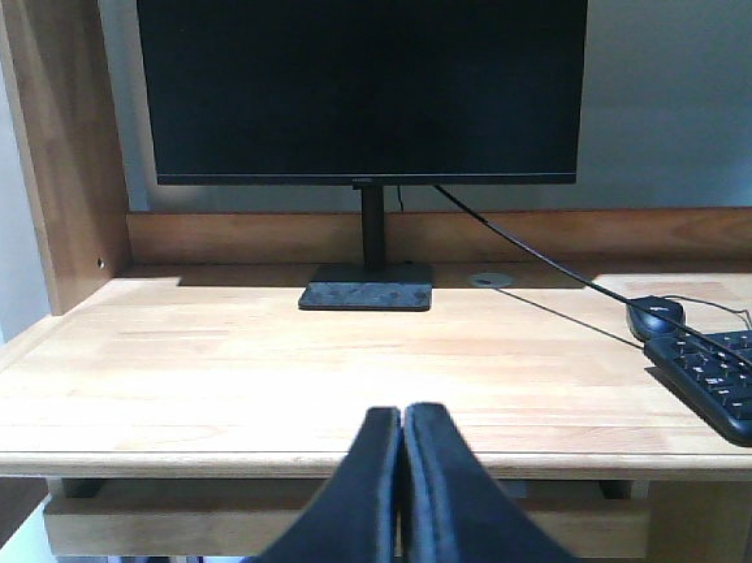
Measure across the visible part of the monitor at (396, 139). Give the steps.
Actual size ≈ 52.9 cm
Opposite edges: (152, 139), (578, 139)
Size in the image = 578 - 152 = 426 px
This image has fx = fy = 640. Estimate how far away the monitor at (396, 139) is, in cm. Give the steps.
Depth = focal length × actual size / size in the image = 640 × 52.9 / 426 = 79.5 cm
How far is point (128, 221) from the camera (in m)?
0.999
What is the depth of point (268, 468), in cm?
52.8
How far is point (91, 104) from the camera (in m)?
0.885
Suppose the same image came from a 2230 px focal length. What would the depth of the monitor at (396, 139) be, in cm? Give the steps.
Depth = focal length × actual size / size in the image = 2230 × 52.9 / 426 = 276.9 cm
